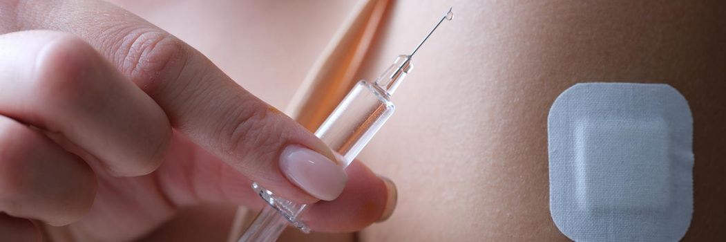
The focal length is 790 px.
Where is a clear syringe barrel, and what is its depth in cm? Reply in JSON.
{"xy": [356, 119], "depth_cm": 15.2}
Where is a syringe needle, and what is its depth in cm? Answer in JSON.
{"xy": [445, 17], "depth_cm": 15.4}
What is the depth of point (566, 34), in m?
0.16
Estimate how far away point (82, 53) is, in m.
0.13
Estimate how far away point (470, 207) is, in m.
0.16
